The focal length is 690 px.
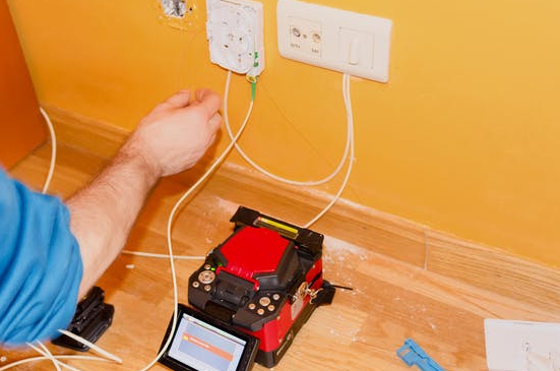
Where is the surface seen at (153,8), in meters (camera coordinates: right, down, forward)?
(-0.19, -0.27, 1.03)

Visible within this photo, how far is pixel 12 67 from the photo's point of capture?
3.97ft

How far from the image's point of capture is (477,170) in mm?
901

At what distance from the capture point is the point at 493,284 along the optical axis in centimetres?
97

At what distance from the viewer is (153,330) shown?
0.94 metres

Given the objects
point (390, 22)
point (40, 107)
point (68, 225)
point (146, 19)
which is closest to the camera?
point (68, 225)

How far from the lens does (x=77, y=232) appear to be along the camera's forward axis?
2.21 feet

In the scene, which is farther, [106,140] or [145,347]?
[106,140]

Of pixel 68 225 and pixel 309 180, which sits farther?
pixel 309 180

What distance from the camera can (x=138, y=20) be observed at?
106 centimetres

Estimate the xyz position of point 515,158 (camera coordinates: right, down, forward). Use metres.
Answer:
(0.30, -0.03, 0.86)

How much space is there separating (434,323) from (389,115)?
288mm

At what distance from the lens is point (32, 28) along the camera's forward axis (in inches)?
47.0

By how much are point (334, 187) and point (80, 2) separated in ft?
1.67

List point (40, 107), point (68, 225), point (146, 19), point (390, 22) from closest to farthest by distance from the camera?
point (68, 225), point (390, 22), point (146, 19), point (40, 107)

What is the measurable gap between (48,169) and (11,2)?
0.98 ft

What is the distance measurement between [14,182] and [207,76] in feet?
1.66

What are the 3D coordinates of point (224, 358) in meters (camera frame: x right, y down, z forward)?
(-0.07, 0.21, 0.85)

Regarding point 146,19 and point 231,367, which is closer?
point 231,367

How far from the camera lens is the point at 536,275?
0.93 metres

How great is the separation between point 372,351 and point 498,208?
0.25 m

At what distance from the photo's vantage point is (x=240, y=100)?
1.04 m

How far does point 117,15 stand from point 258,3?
28 centimetres
